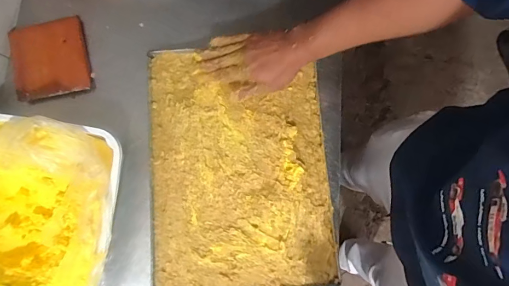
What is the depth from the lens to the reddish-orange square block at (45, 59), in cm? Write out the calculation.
Edge pixels: (11, 68), (88, 52)
Real size parallel to the image plane: about 14.1 cm
Size in pixels = sqrt((88 - 11)^2 + (68 - 52)^2) = 79 px
Focal length: about 350 px
Distance = focal length * real size / size in pixels = 350 * 14.1 / 79 = 62.5 cm
